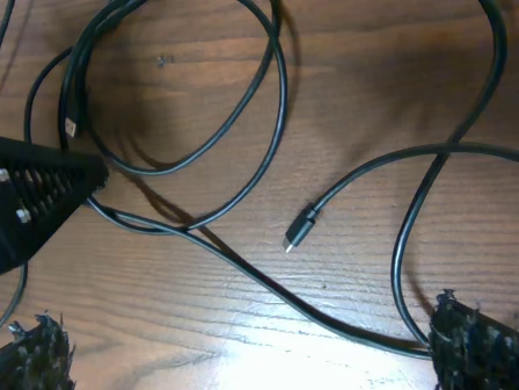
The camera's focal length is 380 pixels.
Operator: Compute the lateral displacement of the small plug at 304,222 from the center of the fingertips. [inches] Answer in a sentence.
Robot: The lateral move that lines the hand up with the small plug at 304,222 is 1.5 in right.
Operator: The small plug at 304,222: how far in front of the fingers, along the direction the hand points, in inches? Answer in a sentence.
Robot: Counting only the direction the gripper points, the small plug at 304,222 is ahead of the jaw tips by 5.0 in.
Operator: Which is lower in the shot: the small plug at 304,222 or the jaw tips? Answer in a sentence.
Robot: In the shot, the jaw tips appear lower than the small plug at 304,222.
